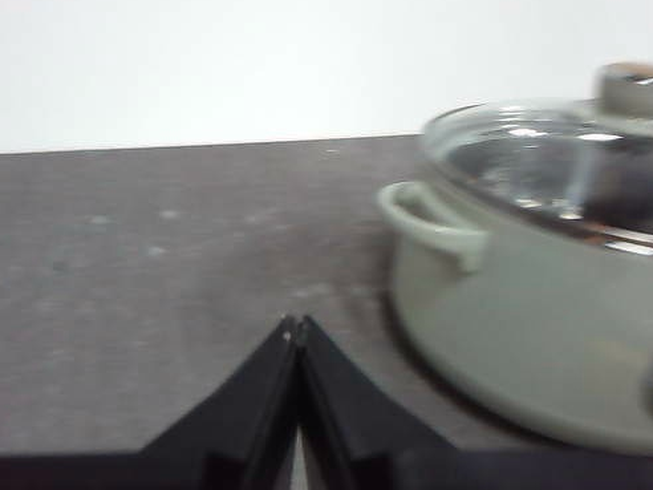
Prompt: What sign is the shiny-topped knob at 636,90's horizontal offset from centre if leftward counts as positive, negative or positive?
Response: negative

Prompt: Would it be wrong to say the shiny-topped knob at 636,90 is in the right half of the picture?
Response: no

